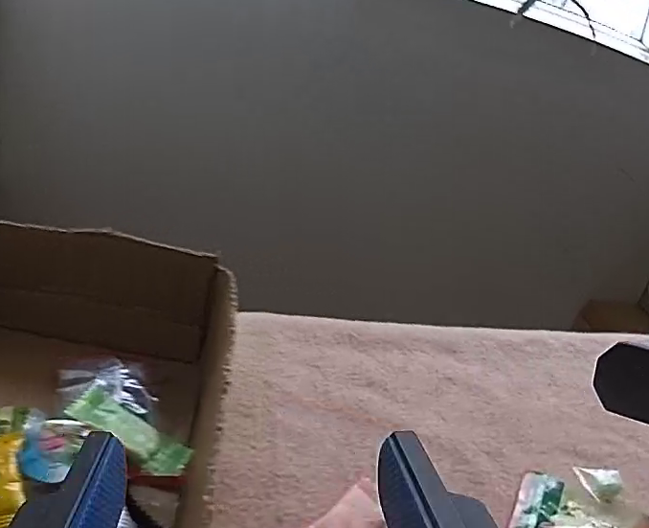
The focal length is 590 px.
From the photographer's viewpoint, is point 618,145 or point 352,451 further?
point 618,145

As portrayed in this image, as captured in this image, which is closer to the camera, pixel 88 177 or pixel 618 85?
pixel 88 177

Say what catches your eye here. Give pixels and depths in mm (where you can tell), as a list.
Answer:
- open cardboard box [212,423]
- pink candy [341,523]: 228 mm

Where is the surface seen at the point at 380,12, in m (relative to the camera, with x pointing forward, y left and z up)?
(0.664, -0.073, 0.301)

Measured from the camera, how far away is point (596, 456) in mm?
300

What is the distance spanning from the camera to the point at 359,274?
85.6 cm

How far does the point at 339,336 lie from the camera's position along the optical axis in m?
0.340

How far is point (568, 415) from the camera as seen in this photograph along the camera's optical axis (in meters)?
0.327

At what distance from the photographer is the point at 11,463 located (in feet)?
0.546

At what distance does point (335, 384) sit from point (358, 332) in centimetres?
5.0

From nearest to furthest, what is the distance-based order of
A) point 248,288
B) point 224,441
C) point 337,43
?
point 224,441 → point 337,43 → point 248,288

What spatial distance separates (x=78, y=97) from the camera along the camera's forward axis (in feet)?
2.093

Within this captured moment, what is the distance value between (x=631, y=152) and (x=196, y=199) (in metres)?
0.672

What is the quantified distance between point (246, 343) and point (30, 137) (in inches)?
19.75

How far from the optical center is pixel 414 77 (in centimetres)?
71.4

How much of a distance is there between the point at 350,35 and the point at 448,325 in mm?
491

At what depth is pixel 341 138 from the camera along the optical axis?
0.740m

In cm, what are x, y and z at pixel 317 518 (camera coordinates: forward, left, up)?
(23.2, 0.1, -10.7)
